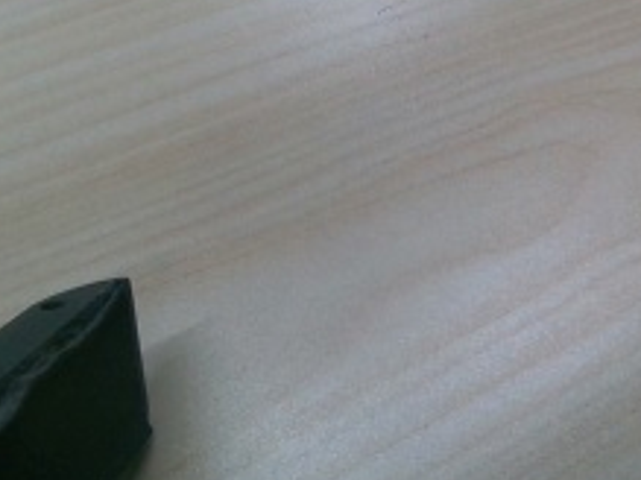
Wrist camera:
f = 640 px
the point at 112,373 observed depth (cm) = 7.9
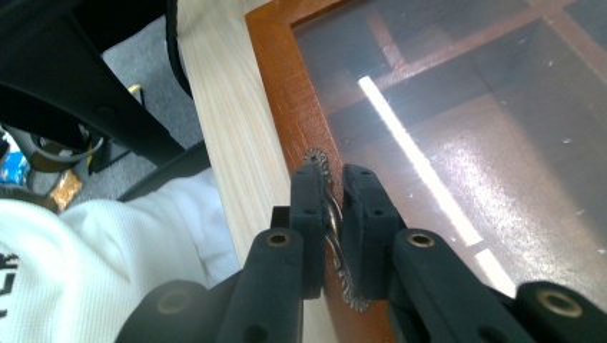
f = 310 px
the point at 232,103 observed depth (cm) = 26.0
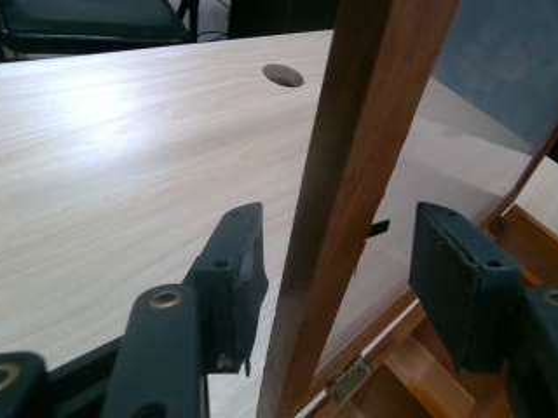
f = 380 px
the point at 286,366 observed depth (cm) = 10.2
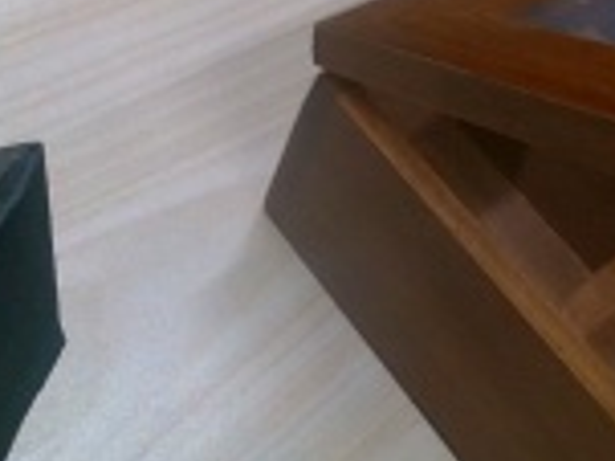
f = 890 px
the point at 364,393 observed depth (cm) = 20.1
